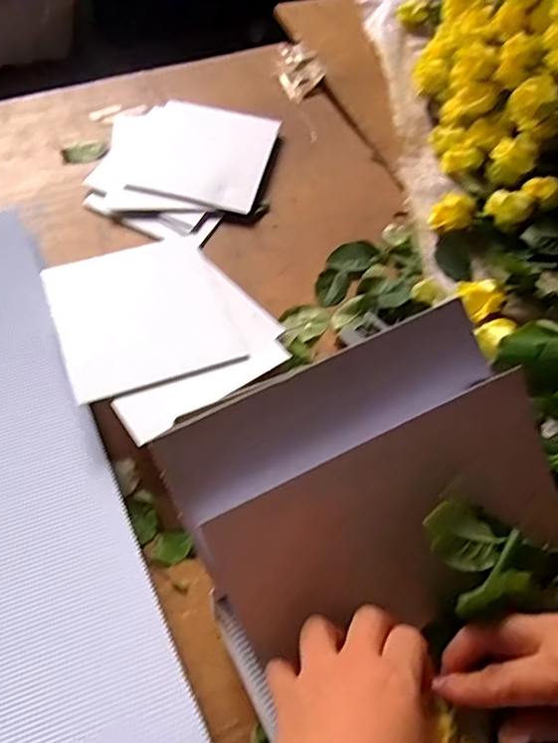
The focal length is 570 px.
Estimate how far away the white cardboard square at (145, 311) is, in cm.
53.8
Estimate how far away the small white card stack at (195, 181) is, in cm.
72.1
